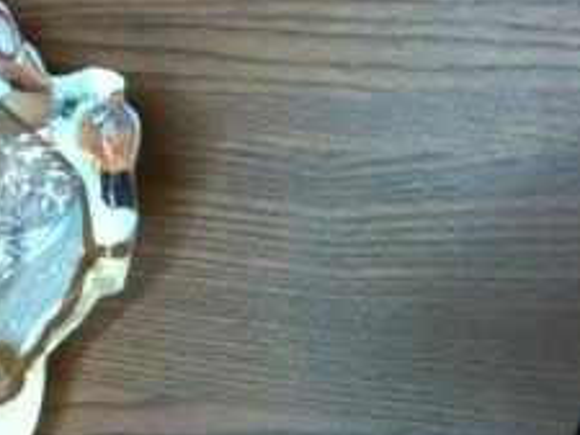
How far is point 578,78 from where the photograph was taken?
0.270m

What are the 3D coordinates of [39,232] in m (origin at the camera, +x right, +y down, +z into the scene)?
(-0.086, 0.006, 0.279)

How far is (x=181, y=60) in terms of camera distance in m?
0.298

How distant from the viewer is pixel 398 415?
29.1 cm

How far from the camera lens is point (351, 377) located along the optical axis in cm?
29.3

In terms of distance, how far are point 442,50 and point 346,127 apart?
3.9cm

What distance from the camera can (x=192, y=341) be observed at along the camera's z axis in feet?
1.002

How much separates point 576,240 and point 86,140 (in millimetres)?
156

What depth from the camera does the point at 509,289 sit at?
0.280m

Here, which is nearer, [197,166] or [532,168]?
[532,168]

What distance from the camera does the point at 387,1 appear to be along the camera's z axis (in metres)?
0.280

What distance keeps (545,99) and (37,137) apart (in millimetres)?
163

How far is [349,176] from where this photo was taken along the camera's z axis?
0.944ft

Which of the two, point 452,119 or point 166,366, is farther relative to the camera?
point 166,366

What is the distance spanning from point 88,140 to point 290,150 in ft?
0.229

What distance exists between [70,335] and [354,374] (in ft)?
0.351

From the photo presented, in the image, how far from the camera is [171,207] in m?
0.304

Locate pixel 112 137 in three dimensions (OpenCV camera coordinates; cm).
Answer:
(-5.8, -2.6, 26.4)

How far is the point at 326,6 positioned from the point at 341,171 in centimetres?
5.6

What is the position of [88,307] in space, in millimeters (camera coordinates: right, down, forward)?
(-70, 31, 288)
